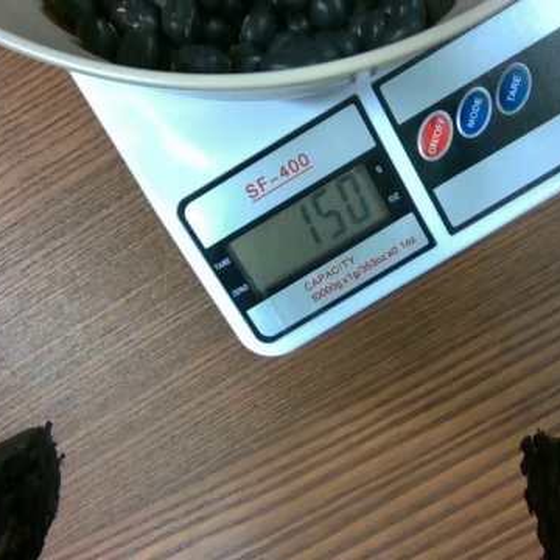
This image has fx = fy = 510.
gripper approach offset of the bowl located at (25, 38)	1.6cm
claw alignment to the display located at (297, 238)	0.2cm to the left / 1.2cm up
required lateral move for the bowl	left
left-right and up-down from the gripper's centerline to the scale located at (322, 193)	0.6cm to the right / 2.6cm up
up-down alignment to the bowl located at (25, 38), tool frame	7.2cm up
